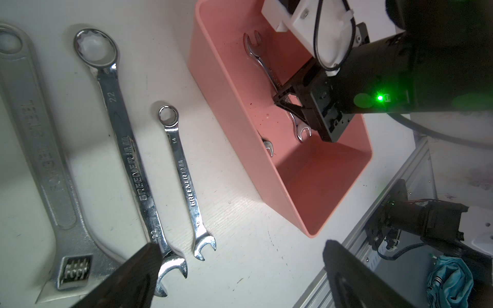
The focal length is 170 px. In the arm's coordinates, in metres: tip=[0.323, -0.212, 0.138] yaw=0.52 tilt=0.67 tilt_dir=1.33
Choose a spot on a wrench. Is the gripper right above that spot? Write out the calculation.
Wrench: pixel (168, 112)
Going straight down, the gripper lands at: (194, 197)
Offset right in the image ≈ -0.028 m
Offset up in the image ≈ 0.092 m
Image right, in the arm's axes = (cos(yaw), sin(yaw)) = (cos(0.52), sin(0.52)) = (0.868, 0.497)
Image up, in the arm's axes = (-sin(yaw), cos(yaw)) = (-0.497, 0.868)
Move = offset right × image right + offset up × image up = -0.028 × (0.868, 0.497) + 0.092 × (-0.497, 0.868) = (-0.070, 0.066) m
New position = tip + move = (0.323, -0.212) + (-0.070, 0.066) = (0.253, -0.146) m
Distance to move = √((-0.070)² + 0.066²) = 0.096 m
Lined up (within 0.02 m)? 0.096 ≥ 0.02, so no
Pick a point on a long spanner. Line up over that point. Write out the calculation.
Long spanner: pixel (83, 266)
Going straight down, the gripper lands at: (194, 197)
Offset right in the image ≈ -0.099 m
Offset up in the image ≈ -0.045 m
Image right, in the arm's axes = (cos(yaw), sin(yaw)) = (cos(0.52), sin(0.52)) = (0.868, 0.497)
Image up, in the arm's axes = (-sin(yaw), cos(yaw)) = (-0.497, 0.868)
Move = offset right × image right + offset up × image up = -0.099 × (0.868, 0.497) + (-0.045) × (-0.497, 0.868) = (-0.064, -0.088) m
New position = tip + move = (0.323, -0.212) + (-0.064, -0.088) = (0.259, -0.300) m
Distance to move = √((-0.064)² + (-0.088)²) = 0.109 m
Lined up already (within 0.02 m)? 0.109 ≥ 0.02, so no
